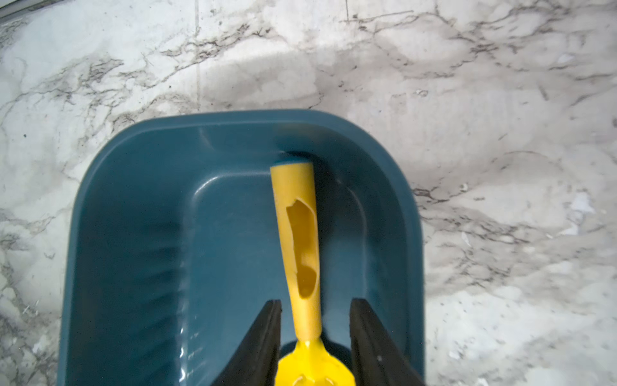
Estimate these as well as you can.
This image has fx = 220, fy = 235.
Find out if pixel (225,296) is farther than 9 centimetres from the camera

yes

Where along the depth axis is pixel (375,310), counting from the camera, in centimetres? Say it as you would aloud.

thirteen centimetres

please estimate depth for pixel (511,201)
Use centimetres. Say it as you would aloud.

thirteen centimetres

